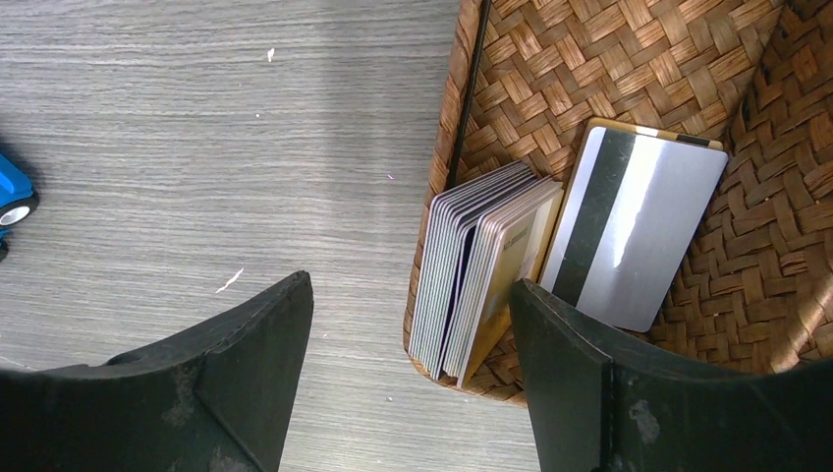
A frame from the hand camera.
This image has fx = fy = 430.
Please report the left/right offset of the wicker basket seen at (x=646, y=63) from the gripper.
9.3 centimetres to the right.
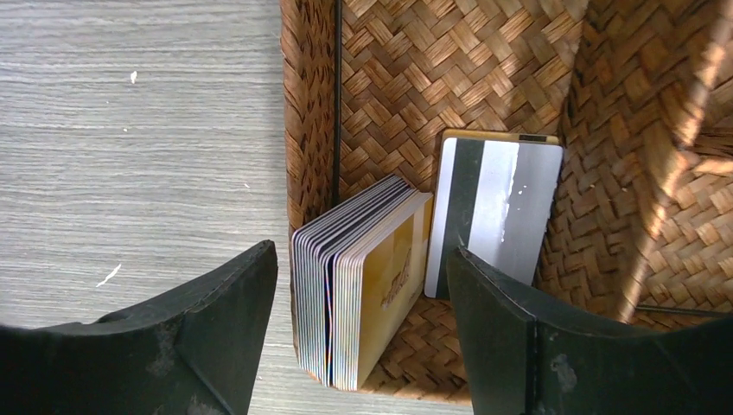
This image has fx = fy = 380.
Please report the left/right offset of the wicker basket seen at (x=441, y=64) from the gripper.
3.6 centimetres to the right.
